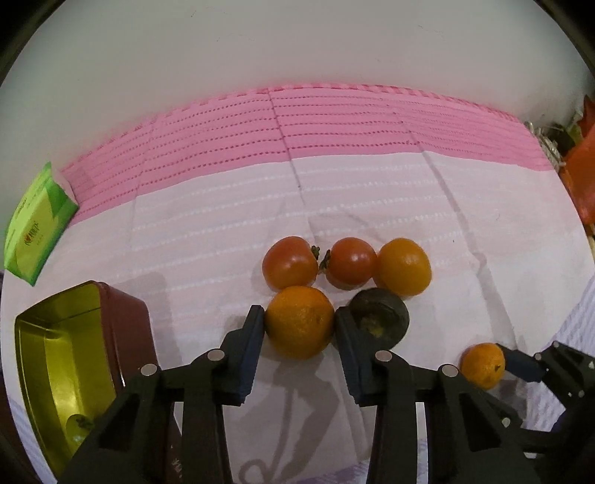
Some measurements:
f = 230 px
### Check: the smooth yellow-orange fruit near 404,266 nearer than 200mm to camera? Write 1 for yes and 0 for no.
1

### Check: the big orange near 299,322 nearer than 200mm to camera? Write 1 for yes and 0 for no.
1

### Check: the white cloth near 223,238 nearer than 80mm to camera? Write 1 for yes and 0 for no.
0

